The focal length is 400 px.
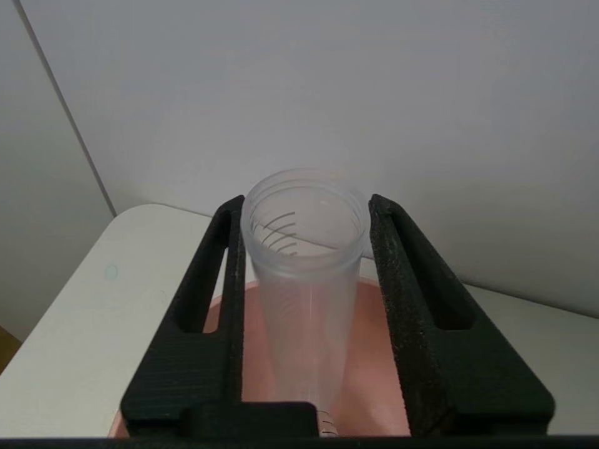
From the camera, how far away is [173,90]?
0.201 metres

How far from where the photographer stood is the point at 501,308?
0.258 meters

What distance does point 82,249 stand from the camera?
1.232ft

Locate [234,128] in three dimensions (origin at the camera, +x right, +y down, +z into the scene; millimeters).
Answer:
(-34, -51, 212)

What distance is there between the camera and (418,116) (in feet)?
0.598

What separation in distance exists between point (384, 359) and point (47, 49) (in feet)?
0.752

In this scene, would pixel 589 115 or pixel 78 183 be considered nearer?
pixel 589 115

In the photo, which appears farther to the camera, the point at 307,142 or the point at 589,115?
the point at 307,142

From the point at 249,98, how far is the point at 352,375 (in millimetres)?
146

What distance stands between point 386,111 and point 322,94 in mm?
30

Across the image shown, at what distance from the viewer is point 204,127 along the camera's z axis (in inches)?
8.53

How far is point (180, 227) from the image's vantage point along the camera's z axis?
0.915 ft

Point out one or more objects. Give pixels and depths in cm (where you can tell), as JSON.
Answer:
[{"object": "pink bowl", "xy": [380, 374], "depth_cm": 19.7}, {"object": "clear test tube", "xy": [305, 299]}]

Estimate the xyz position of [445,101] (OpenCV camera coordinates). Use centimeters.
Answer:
(6.2, -5.2, 17.4)

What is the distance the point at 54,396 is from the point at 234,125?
0.176 m

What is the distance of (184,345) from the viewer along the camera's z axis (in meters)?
0.075

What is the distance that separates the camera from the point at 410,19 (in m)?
0.150

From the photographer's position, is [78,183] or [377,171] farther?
[78,183]
